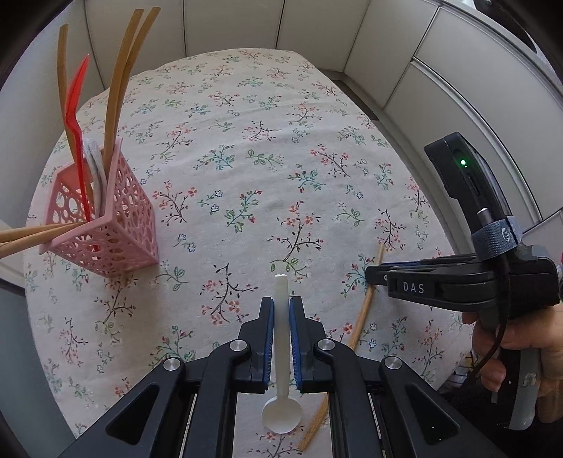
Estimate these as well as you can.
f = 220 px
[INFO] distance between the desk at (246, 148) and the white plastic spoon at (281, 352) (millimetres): 232
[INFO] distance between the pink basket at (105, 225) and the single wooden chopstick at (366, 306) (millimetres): 234
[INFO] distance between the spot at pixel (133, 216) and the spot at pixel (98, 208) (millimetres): 52
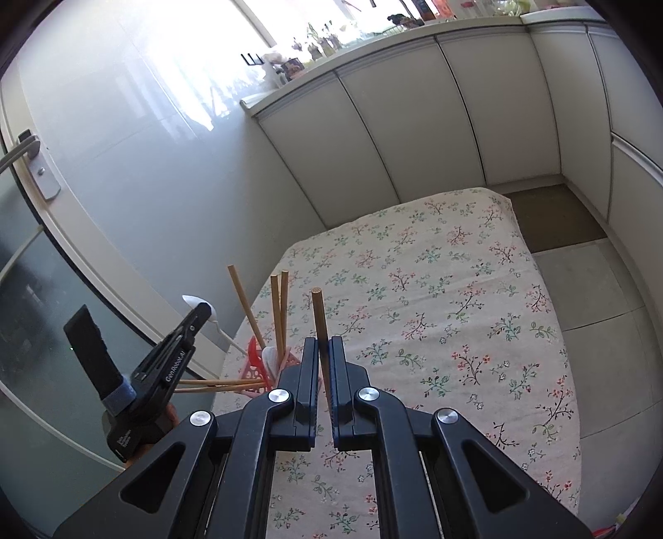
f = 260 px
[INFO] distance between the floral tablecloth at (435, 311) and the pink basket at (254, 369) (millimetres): 294
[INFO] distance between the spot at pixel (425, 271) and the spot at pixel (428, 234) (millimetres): 102
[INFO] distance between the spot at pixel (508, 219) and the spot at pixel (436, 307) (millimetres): 260
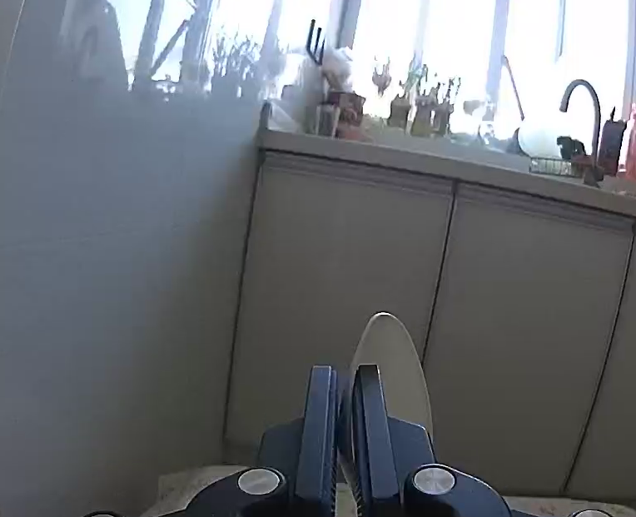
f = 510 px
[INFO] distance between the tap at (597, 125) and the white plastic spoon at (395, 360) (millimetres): 1446
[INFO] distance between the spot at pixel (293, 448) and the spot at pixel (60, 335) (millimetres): 455
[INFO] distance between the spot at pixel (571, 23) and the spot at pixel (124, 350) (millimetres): 1746
